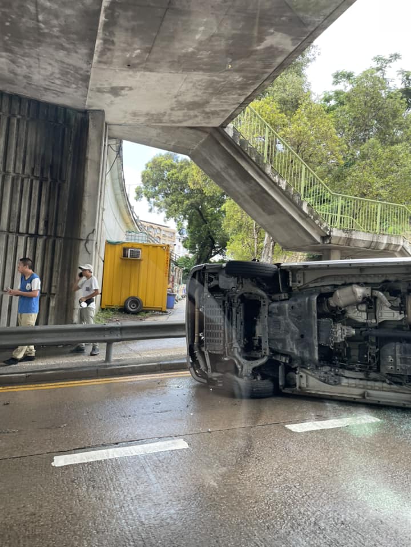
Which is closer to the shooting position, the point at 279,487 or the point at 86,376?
the point at 279,487

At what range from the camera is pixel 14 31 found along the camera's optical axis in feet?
18.7

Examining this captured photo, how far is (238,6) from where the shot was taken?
17.6 feet

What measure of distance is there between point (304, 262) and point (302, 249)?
9280mm

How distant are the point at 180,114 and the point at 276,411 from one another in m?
6.63

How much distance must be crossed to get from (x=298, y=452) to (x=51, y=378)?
12.4 ft

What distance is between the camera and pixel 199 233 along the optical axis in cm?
3025

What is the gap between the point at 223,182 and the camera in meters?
11.4

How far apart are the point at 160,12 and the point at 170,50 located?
837mm

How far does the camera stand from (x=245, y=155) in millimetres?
10398

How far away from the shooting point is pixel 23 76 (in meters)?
6.87

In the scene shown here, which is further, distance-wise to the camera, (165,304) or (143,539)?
(165,304)

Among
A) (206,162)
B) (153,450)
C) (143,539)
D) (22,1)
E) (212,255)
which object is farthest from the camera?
(212,255)

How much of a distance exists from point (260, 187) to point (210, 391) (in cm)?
720

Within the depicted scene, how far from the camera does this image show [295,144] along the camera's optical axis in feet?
59.0

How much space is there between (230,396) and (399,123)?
73.0 feet

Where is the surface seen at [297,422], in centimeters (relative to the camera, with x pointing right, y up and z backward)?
(93, -152, -401)

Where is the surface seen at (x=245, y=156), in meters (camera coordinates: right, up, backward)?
(1.05, 3.11, -10.41)

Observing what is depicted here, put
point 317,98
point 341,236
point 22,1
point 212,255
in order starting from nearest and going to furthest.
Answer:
1. point 22,1
2. point 341,236
3. point 317,98
4. point 212,255

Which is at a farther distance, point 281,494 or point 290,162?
point 290,162

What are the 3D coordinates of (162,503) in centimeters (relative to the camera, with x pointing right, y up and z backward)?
(-28, -147, -251)

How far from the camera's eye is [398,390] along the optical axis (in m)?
4.21

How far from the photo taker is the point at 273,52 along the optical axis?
6.54m
